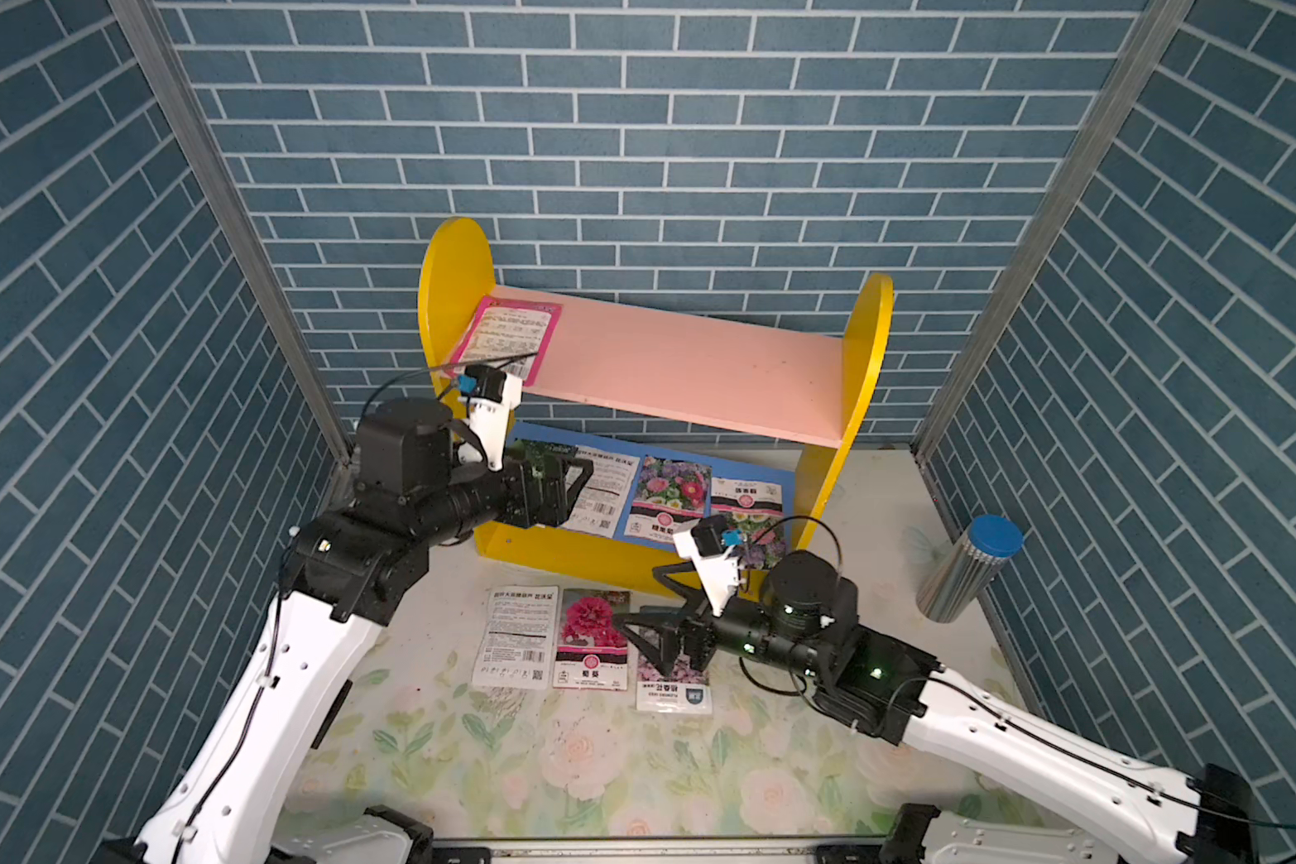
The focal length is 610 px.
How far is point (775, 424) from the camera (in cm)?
70.0
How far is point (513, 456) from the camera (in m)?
0.662
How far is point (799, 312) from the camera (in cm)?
103.4
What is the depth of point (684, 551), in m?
0.590
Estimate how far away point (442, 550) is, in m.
1.069
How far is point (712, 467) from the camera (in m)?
1.008
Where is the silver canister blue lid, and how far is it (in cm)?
(956, 588), 92.1 cm
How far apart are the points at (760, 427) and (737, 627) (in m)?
0.239
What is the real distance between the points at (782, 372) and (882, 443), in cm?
61.4
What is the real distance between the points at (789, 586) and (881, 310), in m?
0.311
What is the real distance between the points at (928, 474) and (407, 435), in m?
1.155
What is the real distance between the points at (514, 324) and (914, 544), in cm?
79.7
